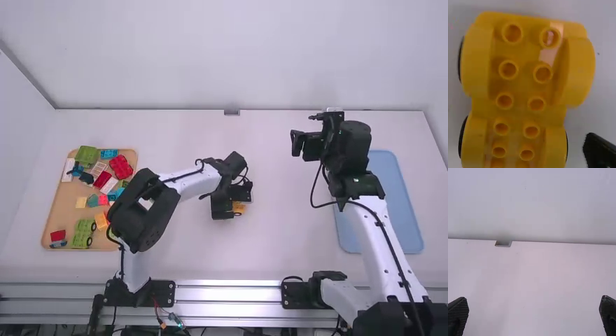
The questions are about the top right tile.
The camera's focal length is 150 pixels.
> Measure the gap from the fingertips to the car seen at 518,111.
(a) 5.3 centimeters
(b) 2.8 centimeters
b
